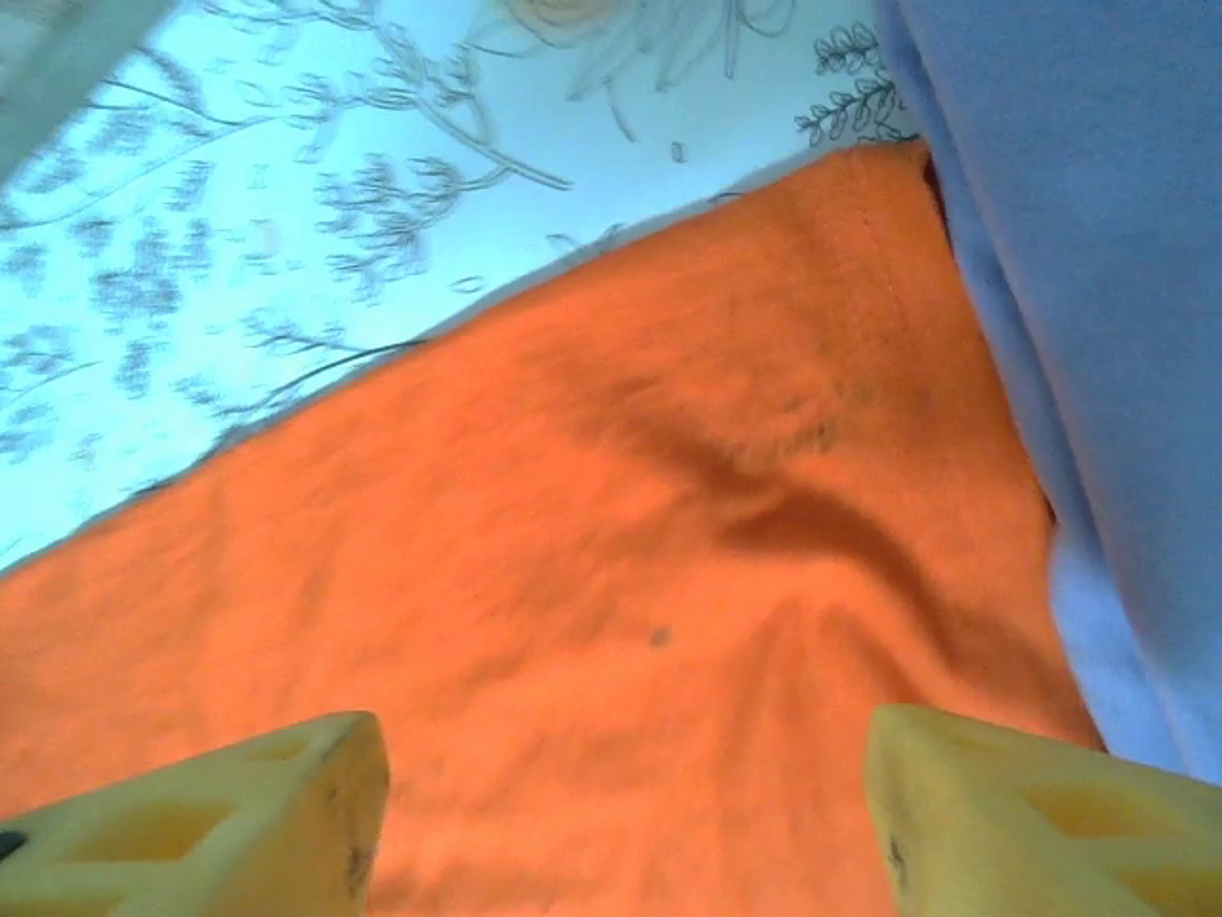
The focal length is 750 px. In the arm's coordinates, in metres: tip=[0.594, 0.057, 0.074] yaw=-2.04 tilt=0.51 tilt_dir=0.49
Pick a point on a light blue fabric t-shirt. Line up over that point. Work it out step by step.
Light blue fabric t-shirt: pixel (1072, 115)
Going straight down, the gripper lands at: (738, 606)
Offset right in the image ≈ 0.047 m
Offset up in the image ≈ 0.075 m
Image right, in the arm's axes = (cos(yaw), sin(yaw)) = (cos(-2.04), sin(-2.04)) = (-0.452, -0.892)
Image up, in the arm's axes = (-sin(yaw), cos(yaw)) = (0.892, -0.452)
Move = offset right × image right + offset up × image up = 0.047 × (-0.452, -0.892) + 0.075 × (0.892, -0.452) = (0.046, -0.076) m
New position = tip + move = (0.594, 0.057) + (0.046, -0.076) = (0.640, -0.019) m
Length of the move = √(0.046² + (-0.076)²) = 0.089 m
Lined up before moving (within 0.02 m)? 0.089 ≥ 0.02, so no
